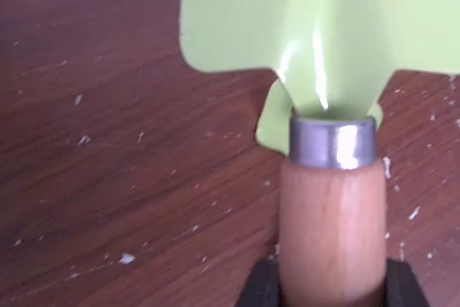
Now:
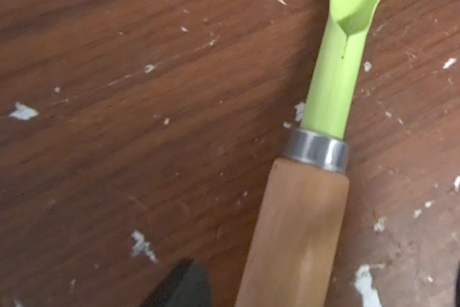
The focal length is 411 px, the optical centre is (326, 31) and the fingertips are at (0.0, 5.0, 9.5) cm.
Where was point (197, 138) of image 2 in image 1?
[221, 268]
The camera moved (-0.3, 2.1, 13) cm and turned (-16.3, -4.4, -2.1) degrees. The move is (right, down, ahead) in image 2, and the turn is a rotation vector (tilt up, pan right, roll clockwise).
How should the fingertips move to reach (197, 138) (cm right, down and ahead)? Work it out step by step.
Match in image 1: (221, 268)
Lens distortion: small
Corrected for the turn = (221, 268) rotated by (16.3, 4.4, 2.1) degrees = (258, 126)
Parallax in x = 258 - 197 = 61 px
Pixels from centre = 258 - 326 = -68 px
Depth = (focal length · move right - pixels from centre · move ahead) / parallax = (411 · (-0.3) - (-68) · 13) / 61 = (-123.3 - (-884)) / 61 = 760.7 / 61 = 12.5 cm
Right of the camera ≈ -3.9 cm
Down from the camera ≈ 3.0 cm
Offset = (right, down, depth) - fingertips = (-3.9, 3.0, 12.5) - (0.0, 5.0, 9.5) = (-3.9, -2.0, 3.0) cm
Is that point where the fingertips would close? no
